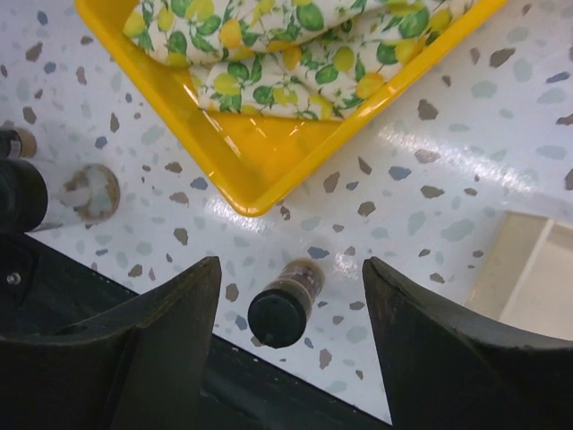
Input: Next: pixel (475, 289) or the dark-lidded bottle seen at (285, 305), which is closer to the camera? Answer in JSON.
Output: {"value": "dark-lidded bottle seen at (285, 305)"}
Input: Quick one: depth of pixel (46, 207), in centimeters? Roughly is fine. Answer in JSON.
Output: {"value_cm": 29}
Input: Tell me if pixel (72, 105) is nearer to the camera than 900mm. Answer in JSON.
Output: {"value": true}
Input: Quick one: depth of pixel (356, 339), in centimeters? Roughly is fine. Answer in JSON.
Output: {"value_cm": 33}
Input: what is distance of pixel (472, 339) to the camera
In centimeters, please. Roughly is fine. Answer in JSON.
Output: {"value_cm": 6}
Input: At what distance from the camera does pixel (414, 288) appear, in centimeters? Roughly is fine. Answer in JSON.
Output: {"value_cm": 10}
